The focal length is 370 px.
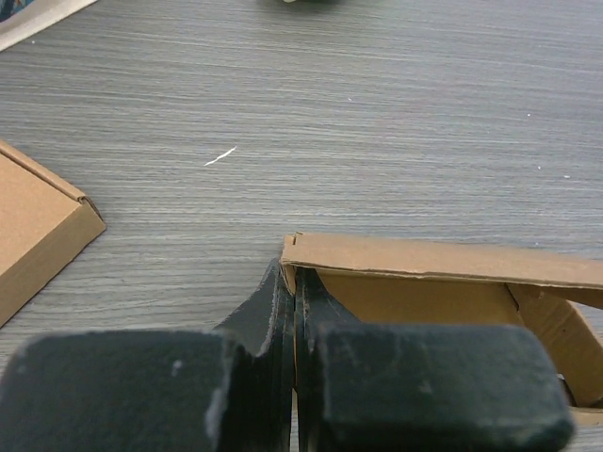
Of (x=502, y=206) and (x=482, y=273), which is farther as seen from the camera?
(x=502, y=206)

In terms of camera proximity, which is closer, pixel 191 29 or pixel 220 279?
pixel 220 279

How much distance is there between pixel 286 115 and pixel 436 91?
0.431ft

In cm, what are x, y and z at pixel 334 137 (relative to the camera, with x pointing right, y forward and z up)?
(2.3, 26.4, 6.4)

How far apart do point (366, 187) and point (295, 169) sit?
4.9 centimetres

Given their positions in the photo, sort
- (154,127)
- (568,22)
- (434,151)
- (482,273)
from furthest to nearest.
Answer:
(568,22) → (434,151) → (154,127) → (482,273)

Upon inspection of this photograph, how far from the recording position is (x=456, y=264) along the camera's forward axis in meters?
0.11

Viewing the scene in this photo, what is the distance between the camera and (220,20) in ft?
1.03

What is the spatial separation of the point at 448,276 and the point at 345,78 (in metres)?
0.23

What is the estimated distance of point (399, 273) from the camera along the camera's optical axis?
105 mm

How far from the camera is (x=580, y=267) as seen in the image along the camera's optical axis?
11.5 centimetres

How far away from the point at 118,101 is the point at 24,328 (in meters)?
0.16

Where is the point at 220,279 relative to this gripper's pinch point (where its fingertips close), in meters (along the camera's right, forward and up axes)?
(-0.041, 0.053, -0.010)

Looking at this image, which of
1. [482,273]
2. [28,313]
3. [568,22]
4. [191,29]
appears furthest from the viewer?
[568,22]

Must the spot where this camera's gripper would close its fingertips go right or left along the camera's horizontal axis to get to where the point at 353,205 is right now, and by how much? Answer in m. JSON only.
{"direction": "right", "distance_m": 0.036}

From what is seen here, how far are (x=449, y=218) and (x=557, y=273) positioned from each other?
0.14m

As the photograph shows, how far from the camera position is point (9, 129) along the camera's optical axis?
231 millimetres

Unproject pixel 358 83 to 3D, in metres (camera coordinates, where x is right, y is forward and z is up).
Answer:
(0.045, 0.296, 0.116)

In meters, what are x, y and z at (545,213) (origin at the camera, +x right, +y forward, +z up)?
(0.169, 0.256, 0.010)

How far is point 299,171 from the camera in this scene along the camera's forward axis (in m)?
0.24

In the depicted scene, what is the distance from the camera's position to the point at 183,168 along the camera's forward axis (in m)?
0.23

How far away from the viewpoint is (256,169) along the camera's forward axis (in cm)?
24.2

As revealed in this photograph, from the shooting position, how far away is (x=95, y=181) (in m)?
0.22

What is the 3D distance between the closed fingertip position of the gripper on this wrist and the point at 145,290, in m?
0.09

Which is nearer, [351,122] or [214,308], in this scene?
[214,308]

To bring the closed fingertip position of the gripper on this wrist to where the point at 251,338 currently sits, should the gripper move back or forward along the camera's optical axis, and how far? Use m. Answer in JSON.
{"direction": "back", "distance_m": 0.074}

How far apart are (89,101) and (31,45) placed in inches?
2.89
